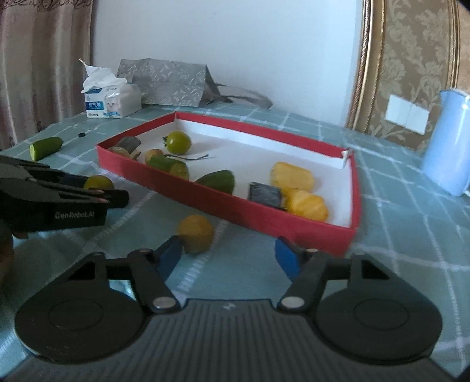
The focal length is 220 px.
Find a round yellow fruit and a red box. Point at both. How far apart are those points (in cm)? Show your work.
Round yellow fruit: pixel (194, 230), depth ≈ 16.6 cm
Red box: pixel (333, 239), depth ≈ 16.5 cm
Difference across the image ≈ 11.5 cm
Depth difference = 16.6 − 16.5 = 0.1 cm
Total distance = √(difference across the image² + depth difference²) = √(11.5² + 0.1²) = 11.5 cm
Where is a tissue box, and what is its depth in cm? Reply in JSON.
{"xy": [115, 101], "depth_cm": 44.7}
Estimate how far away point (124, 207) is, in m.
0.210
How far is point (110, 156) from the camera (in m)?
0.245
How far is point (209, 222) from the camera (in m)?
0.174
